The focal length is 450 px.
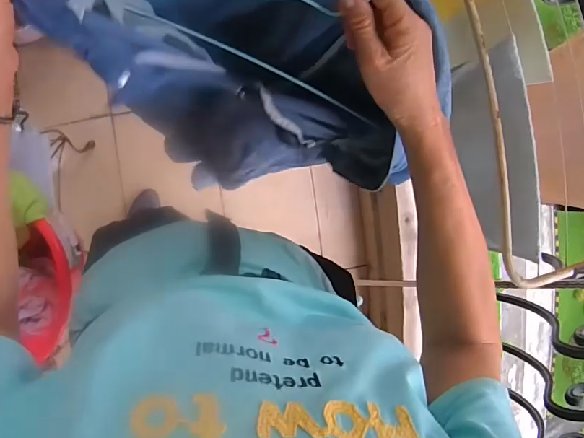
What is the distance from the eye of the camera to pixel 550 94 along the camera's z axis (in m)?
0.469

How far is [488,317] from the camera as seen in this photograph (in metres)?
0.371

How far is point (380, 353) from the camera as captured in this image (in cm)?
28.9

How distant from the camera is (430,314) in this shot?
0.363 metres

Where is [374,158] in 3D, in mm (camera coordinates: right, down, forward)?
(93, -66, 487)

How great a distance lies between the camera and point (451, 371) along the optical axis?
1.188 feet

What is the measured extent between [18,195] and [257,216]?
92.7 cm

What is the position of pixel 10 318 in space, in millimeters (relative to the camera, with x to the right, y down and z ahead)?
(-228, 82, 306)

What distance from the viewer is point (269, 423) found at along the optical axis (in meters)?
0.200

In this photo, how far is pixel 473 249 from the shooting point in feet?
1.205

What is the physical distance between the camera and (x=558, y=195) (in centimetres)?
48.0

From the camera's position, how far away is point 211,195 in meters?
1.444

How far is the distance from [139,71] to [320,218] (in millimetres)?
1203

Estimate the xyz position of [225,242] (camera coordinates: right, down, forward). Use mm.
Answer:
(-63, 22, 423)
